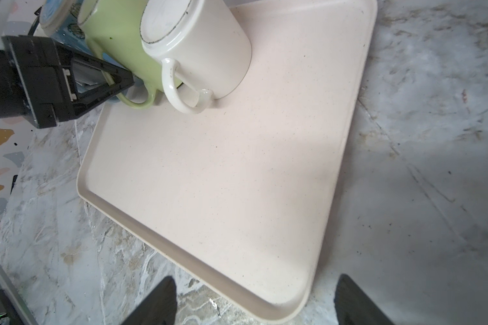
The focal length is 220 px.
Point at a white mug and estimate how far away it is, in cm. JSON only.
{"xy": [192, 36], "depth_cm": 18.1}
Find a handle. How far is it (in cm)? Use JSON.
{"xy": [168, 64], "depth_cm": 19.1}
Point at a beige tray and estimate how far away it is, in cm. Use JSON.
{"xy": [218, 183], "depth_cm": 22.1}
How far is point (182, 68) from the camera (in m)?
0.200
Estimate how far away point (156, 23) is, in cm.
19.2
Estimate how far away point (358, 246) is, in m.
0.152
